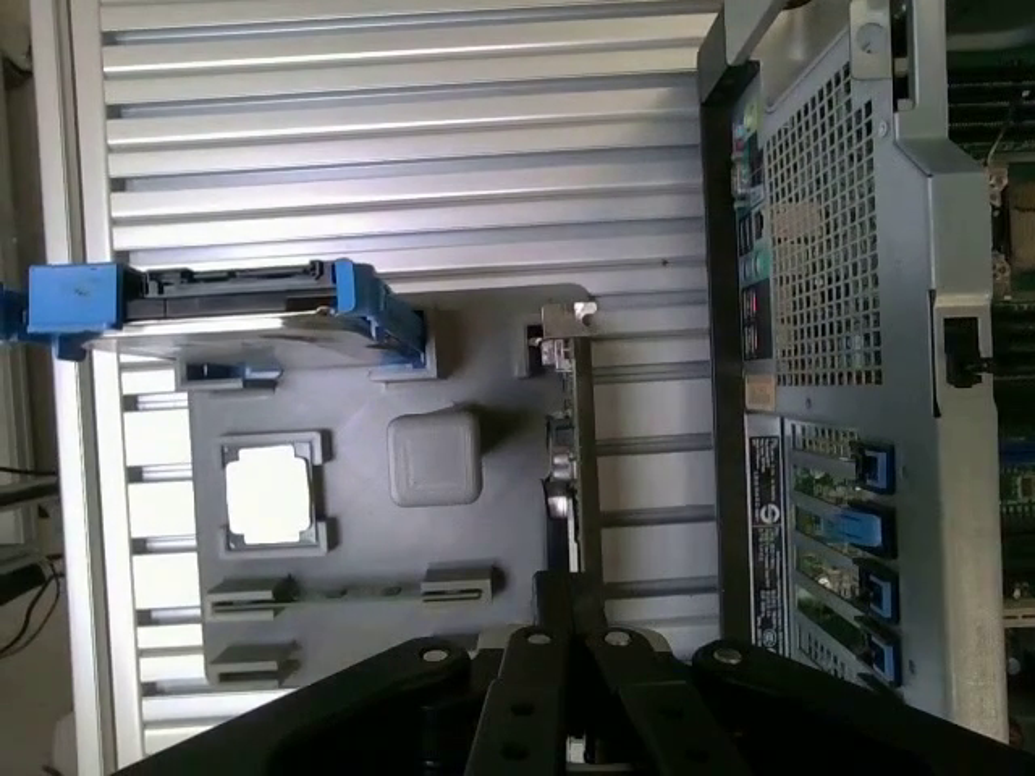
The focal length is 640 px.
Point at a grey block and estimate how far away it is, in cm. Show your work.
Pixel: (434, 458)
Edge pixels: (431, 412), (437, 504)
Size in pixels = √((437 - 431)² + (504 - 412)²) = 92 px
Actual size ≈ 2.9 cm
Depth = focal length × actual size / size in pixels = 640 × 2.9 / 92 = 20.2 cm
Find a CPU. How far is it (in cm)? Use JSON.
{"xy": [267, 493], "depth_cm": 32.5}
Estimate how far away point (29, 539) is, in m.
1.253
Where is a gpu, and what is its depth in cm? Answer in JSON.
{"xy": [565, 463], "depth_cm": 26.9}
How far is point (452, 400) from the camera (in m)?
0.341
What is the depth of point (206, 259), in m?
0.349
